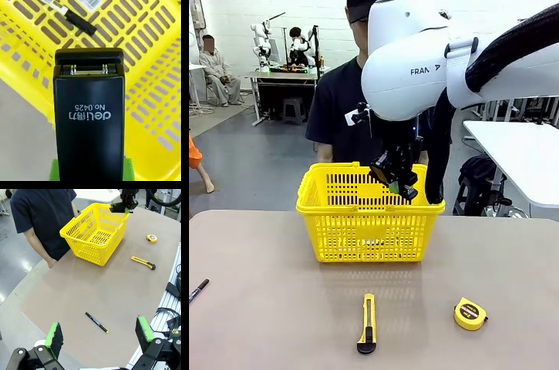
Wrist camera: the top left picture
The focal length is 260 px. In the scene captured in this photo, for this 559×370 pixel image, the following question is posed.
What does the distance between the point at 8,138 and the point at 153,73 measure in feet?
0.806

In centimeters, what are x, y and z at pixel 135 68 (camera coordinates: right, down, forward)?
(7.0, -3.5, 39.9)

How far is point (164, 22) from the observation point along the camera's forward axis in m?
0.397

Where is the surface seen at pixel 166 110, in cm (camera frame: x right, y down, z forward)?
(9.2, 2.4, 30.5)

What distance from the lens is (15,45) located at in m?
0.245

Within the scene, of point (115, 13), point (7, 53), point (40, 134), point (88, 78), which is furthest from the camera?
point (40, 134)

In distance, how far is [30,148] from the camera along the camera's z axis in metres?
0.404

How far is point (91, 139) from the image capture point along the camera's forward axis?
0.310 feet

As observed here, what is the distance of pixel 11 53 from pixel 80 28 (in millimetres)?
162

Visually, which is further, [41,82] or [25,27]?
[25,27]

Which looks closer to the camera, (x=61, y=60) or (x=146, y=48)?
(x=61, y=60)

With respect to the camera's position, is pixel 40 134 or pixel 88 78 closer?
pixel 88 78

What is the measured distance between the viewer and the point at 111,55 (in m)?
0.103

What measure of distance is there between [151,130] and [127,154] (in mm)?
49

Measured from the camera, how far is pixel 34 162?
0.411 m

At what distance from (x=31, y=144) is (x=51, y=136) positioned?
35 millimetres

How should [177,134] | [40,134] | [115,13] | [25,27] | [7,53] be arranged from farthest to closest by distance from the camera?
[40,134] > [115,13] > [25,27] > [177,134] > [7,53]

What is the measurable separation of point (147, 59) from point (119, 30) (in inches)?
2.51

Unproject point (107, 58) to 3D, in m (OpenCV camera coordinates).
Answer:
(0.007, -0.013, 0.102)

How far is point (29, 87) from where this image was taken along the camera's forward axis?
0.197m

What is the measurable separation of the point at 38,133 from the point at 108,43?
17.7 centimetres

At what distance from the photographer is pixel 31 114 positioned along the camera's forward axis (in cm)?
39.1

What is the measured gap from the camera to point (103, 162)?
9.7 centimetres
